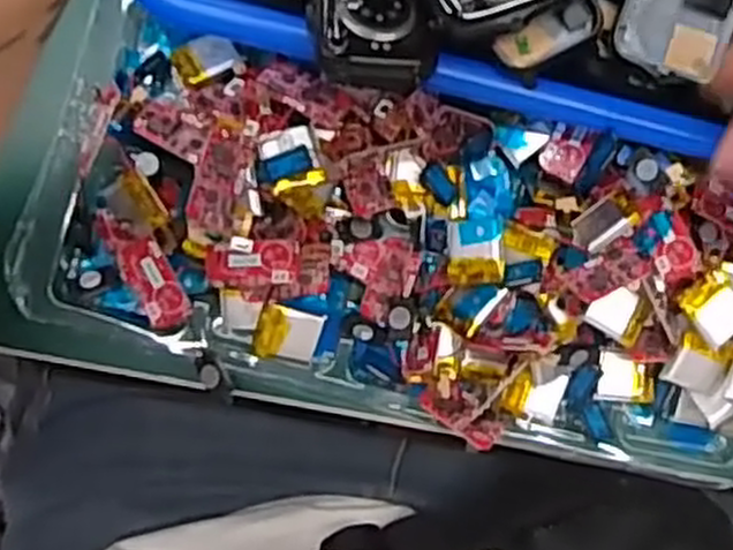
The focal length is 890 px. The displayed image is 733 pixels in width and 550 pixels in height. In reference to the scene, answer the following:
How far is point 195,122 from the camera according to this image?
28.6 cm

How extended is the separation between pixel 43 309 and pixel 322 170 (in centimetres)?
9.9

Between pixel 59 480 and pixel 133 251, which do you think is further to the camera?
pixel 59 480

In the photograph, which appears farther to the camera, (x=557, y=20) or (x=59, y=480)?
(x=59, y=480)

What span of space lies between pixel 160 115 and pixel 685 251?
17.3 centimetres

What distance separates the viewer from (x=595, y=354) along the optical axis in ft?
1.00

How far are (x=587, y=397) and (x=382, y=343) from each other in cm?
7.4

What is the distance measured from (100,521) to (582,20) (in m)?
0.37

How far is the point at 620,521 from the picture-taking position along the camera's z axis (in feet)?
1.36

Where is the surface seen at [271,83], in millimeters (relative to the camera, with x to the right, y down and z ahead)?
(-29, -59, 280)

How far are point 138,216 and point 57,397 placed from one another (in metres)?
0.26

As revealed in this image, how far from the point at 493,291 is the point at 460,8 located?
0.09 meters

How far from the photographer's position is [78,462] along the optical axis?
0.50 meters

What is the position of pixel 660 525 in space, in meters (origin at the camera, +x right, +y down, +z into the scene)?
(0.140, 0.119, 0.413)

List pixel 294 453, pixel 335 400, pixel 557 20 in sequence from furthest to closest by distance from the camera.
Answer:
pixel 294 453 > pixel 335 400 > pixel 557 20

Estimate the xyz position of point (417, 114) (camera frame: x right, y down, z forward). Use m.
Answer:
(0.017, -0.051, 0.280)

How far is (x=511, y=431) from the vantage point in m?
0.30

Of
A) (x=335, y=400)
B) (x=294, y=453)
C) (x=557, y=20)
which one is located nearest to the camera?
(x=557, y=20)

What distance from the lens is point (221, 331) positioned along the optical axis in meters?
0.31

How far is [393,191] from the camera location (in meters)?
0.28

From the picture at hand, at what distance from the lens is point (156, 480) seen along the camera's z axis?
48.6 cm

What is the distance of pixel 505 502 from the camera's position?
17.45 inches

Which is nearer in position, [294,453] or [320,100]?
[320,100]
